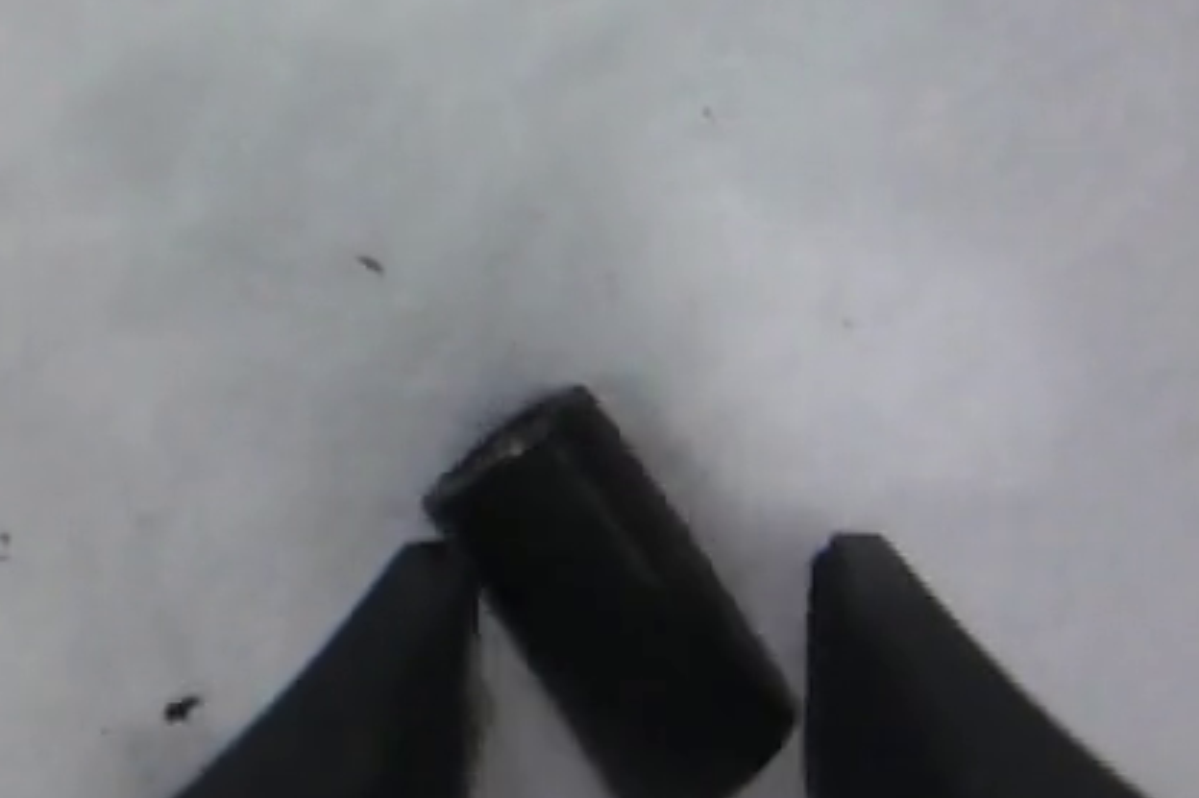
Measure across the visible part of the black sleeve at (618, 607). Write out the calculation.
True span: about 1.6 cm
Opposite edges: (529, 666), (703, 553)
Apparent span = sqrt((703 - 529)^2 + (666 - 553)^2) = 207 px
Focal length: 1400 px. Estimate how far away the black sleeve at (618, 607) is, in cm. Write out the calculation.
Depth = focal length * true span / apparent span = 1400 * 1.6 / 207 = 10.8 cm
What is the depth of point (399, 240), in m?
0.126
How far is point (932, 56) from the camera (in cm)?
12.8
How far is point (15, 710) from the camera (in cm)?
12.9
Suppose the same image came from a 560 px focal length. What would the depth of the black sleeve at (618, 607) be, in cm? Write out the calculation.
Depth = focal length * true span / apparent span = 560 * 1.6 / 207 = 4.3 cm
